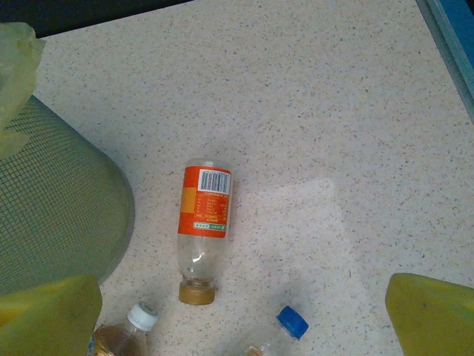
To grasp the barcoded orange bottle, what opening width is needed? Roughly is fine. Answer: 0.05 meters
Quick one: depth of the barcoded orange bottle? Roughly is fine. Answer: 0.31 meters
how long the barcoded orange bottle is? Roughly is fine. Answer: 0.16 meters
